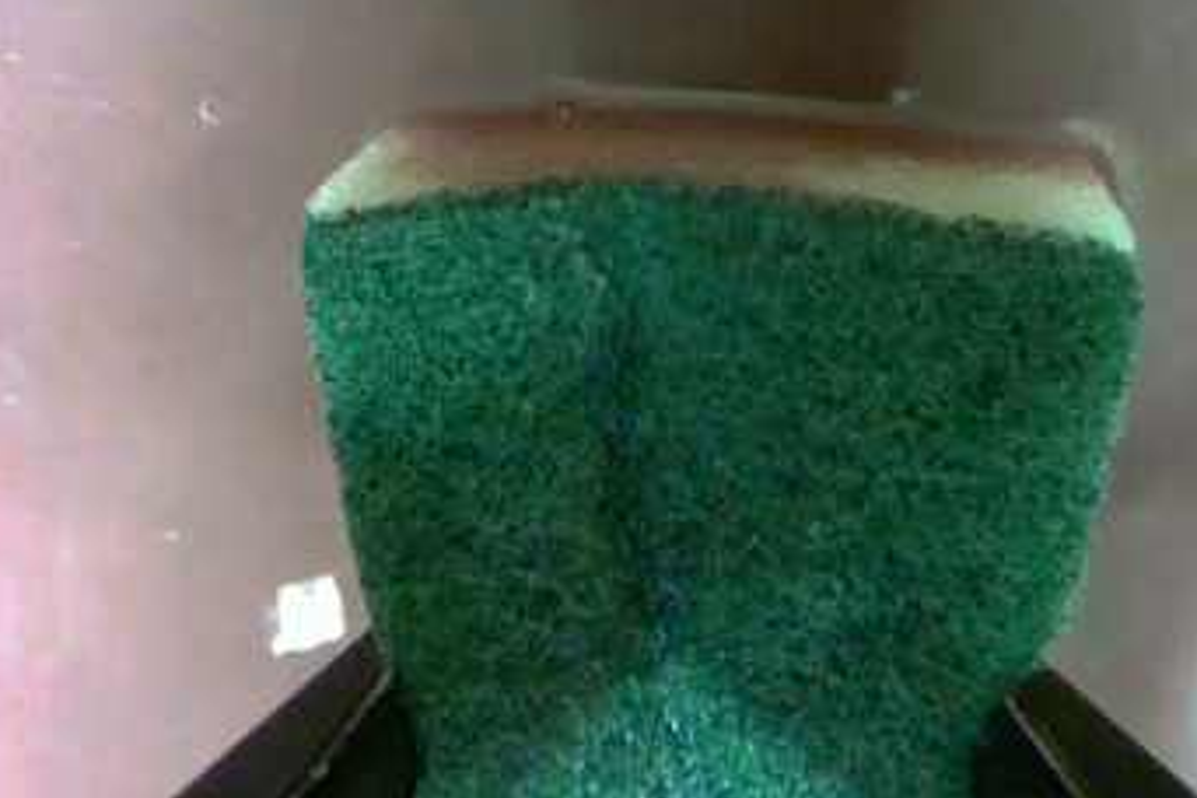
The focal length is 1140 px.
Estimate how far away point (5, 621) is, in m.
0.114
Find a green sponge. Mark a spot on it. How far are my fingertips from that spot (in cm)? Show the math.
Where the fingertips would meet: at (684, 668), depth ≈ 9.5 cm
Green sponge: at (722, 407), depth ≈ 7.3 cm
Ahead = object depth − fingertip depth = 7.3 − 9.5 = -2.2 cm
Right of the fingertips ≈ 0.3 cm
Down from the fingertips ≈ -2.5 cm
Straight-line distance = √(ahead² + right² + down²) = √((-2.2)² + 0.3² + (-2.5)²) = 3.3 cm
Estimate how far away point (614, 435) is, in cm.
7.4
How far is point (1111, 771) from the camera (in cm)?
6.5
